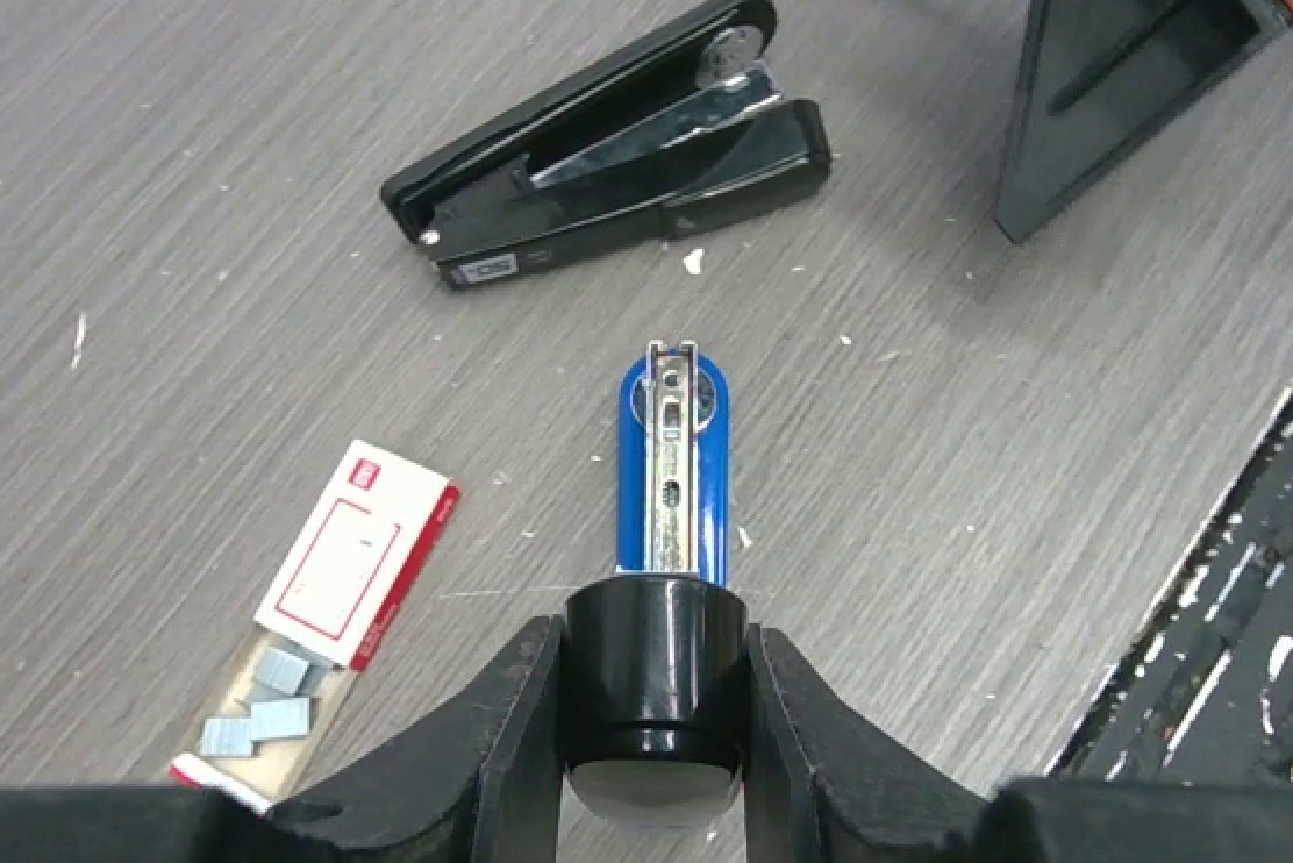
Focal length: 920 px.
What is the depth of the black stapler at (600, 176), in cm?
32.3
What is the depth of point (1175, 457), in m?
0.288
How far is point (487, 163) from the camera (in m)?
0.317
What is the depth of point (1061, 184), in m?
0.261
